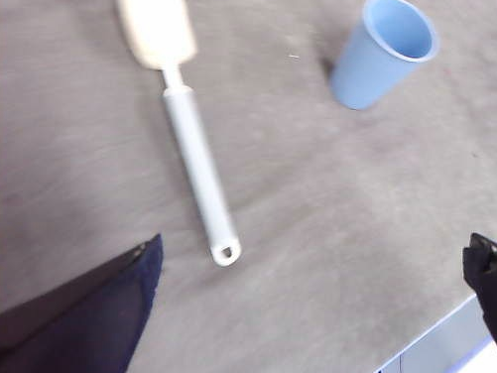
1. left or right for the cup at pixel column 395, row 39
right
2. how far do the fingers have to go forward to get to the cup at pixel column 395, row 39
about 37.6 centimeters
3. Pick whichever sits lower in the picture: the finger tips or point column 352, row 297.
point column 352, row 297
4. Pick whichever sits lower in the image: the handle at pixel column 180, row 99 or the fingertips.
the fingertips
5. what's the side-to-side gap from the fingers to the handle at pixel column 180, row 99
left 12.1 centimeters
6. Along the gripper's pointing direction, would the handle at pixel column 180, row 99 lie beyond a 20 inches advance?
no
